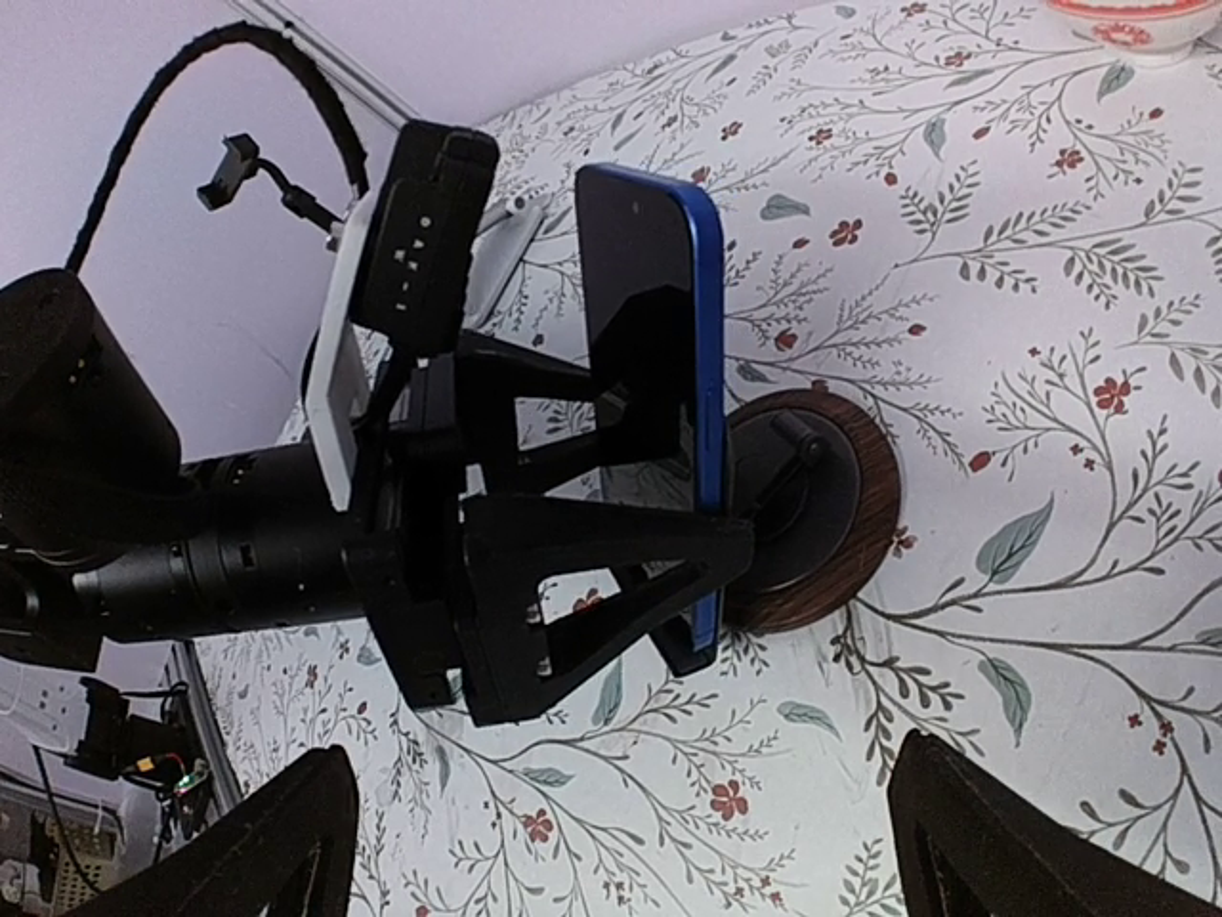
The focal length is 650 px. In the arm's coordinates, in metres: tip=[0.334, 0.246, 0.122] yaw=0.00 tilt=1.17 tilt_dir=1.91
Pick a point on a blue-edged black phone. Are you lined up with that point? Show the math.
Blue-edged black phone: pixel (653, 325)
Spot straight below the gripper: (859, 799)
Gap right in the image: about 0.003 m
Gap up in the image: about 0.109 m
Image right, in the arm's axes = (cos(yaw), sin(yaw)) = (cos(0.00), sin(0.00)) = (1.000, 0.000)
Image up, in the arm's axes = (-sin(yaw), cos(yaw)) = (0.000, 1.000)
Move = gap right * image right + gap up * image up = 0.003 * (1.000, 0.000) + 0.109 * (0.000, 1.000) = (0.003, 0.109) m
Target = tip + move = (0.334, 0.246) + (0.003, 0.109) = (0.337, 0.355) m
Length of the move = sqrt(0.003^2 + 0.109^2) = 0.109 m
Lined up (within 0.02 m)? 0.109 >= 0.02, so no
